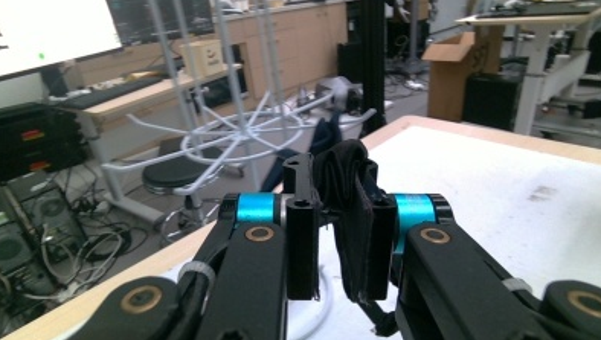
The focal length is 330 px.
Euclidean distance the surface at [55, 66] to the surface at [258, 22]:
1.83 m
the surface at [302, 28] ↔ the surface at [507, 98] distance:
1.93 m
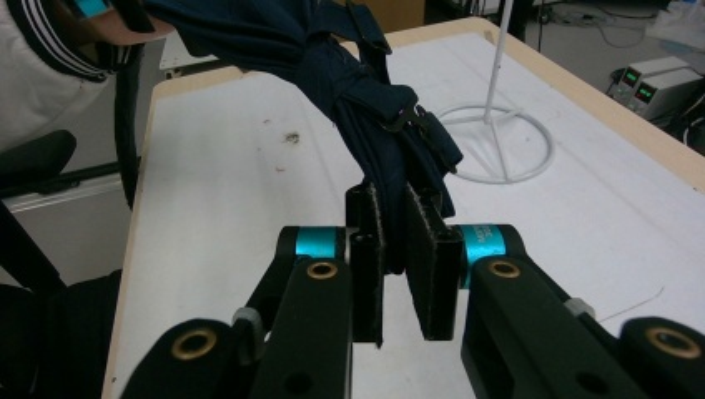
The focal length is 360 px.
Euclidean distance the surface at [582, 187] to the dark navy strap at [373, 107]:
0.32 m
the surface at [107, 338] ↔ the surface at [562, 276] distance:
0.46 m
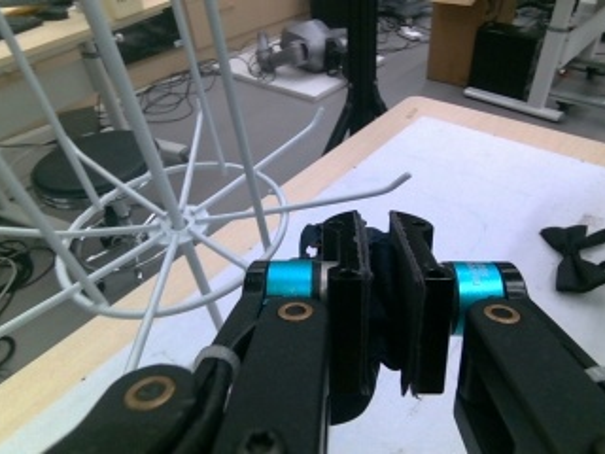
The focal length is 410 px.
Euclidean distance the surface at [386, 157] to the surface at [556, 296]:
0.30 m
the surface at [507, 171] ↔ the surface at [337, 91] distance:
1.88 m
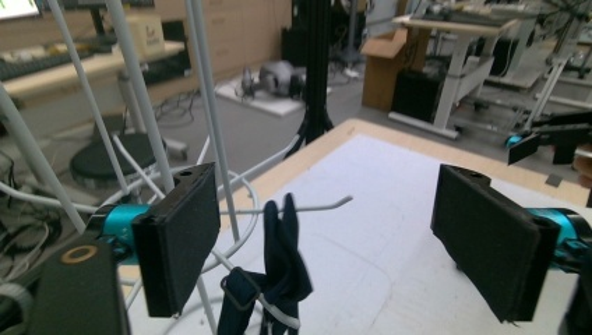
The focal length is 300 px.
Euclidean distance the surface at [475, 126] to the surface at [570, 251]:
2.41 m
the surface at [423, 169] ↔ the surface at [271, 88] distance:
2.05 m
